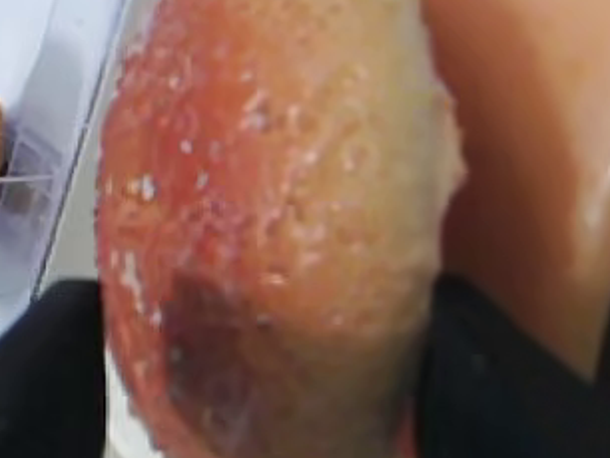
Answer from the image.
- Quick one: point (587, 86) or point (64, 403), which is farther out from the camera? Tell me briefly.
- Point (587, 86), it's more distant.
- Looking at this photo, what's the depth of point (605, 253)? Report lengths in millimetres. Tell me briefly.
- The camera is 125 millimeters from point (605, 253).
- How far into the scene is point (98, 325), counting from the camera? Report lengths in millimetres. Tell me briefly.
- Around 118 millimeters.
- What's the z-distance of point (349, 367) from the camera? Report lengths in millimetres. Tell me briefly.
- The depth is 108 millimeters.
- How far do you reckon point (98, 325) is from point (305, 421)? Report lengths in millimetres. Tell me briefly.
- 28 millimeters or so.
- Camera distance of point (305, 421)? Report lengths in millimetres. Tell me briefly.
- About 111 millimeters from the camera.
